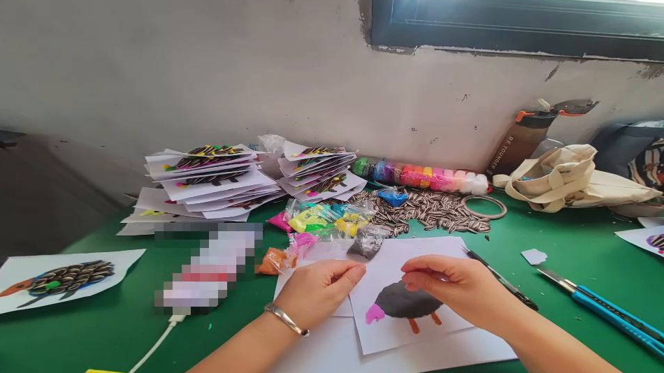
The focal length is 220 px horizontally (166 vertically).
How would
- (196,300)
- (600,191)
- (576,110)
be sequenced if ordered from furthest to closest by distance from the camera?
(576,110)
(600,191)
(196,300)

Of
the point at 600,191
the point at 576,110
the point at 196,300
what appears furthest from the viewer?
the point at 576,110

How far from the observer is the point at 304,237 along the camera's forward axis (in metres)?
0.363

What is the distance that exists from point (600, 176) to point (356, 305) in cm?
57.7

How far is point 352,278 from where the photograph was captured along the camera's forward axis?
0.808 feet

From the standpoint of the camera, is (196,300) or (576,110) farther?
(576,110)

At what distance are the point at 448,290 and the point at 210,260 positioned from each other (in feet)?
1.352

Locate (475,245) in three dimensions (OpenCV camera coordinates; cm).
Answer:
(25.1, 13.7, 33.0)

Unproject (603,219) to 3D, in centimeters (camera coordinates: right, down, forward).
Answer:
(57.4, 8.9, 35.5)

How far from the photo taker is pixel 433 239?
34.7 centimetres

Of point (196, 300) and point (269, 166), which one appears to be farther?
point (269, 166)

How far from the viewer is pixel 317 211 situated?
409 millimetres

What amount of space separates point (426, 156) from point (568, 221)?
0.358 m

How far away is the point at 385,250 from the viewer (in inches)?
13.07

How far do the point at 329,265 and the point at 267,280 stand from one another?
0.126 m

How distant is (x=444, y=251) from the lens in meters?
0.323

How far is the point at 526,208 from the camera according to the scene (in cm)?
39.5

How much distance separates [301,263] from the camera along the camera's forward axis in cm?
31.3

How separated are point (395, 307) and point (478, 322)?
0.369 feet

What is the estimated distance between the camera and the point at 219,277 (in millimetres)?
344

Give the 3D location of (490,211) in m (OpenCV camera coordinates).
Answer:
(0.329, 0.067, 0.394)

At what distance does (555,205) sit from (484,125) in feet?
0.888
